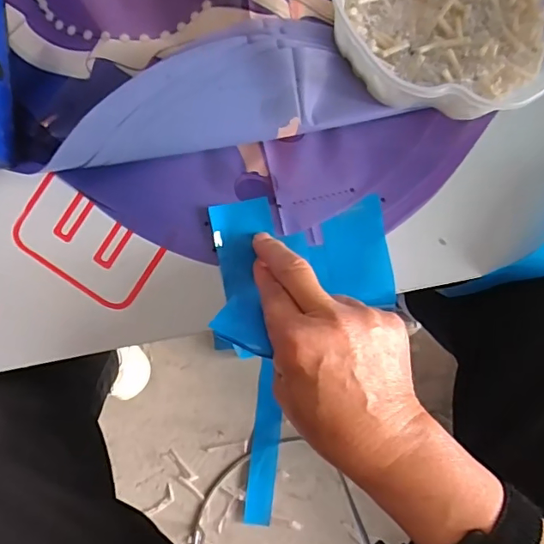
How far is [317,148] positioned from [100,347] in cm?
19.7

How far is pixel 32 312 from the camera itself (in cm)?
32.9

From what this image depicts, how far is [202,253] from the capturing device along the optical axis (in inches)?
13.10

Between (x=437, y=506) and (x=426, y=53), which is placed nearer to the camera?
(x=437, y=506)

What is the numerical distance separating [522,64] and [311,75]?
5.31 inches

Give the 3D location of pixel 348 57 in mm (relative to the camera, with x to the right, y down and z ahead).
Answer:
(49, -136, 314)

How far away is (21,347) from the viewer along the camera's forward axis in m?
0.328

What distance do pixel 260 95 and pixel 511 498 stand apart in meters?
0.267

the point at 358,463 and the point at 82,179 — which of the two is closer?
the point at 358,463

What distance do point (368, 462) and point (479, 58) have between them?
0.829ft

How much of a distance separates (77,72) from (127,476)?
65.6cm

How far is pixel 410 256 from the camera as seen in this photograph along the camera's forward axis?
335 millimetres

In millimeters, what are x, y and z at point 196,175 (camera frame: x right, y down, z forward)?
(-50, -64, 327)

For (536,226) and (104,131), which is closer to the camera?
(104,131)

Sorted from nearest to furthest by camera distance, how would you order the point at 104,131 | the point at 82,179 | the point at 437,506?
the point at 437,506 → the point at 104,131 → the point at 82,179

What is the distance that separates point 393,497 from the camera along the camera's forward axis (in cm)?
25.5

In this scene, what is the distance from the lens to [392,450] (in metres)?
0.255

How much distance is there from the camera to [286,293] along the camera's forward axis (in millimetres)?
287

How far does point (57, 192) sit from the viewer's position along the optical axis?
32.8cm

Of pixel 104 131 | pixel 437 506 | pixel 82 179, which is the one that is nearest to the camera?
pixel 437 506

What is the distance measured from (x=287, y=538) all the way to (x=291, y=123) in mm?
679

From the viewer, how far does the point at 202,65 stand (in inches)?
11.65

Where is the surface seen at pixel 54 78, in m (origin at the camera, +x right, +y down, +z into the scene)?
(-0.142, -0.126, 0.322)
